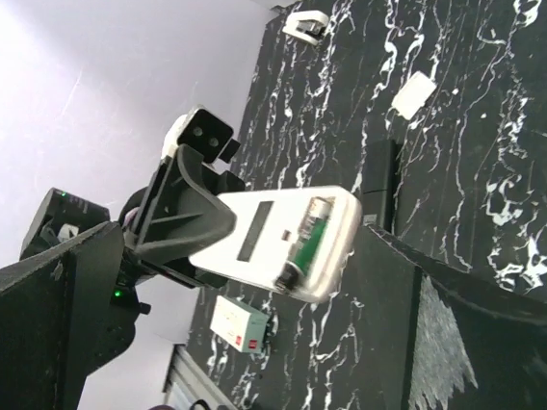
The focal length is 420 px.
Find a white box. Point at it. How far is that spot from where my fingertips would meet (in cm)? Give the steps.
Where the fingertips would meet: pixel (235, 232), depth ≈ 14.9 cm
White box: pixel (238, 320), depth ≈ 61.5 cm
Forward = object depth - fingertip depth = 61.5 - 14.9 = 46.6 cm
Right of the fingertips ≈ -2.1 cm
Down from the fingertips ≈ 18.5 cm
Distance = sqrt(forward^2 + right^2 + down^2) = sqrt(46.6^2 + (-2.1)^2 + 18.5^2) = 50.2 cm
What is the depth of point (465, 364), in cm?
7.2
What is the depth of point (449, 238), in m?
0.396
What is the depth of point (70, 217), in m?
0.342
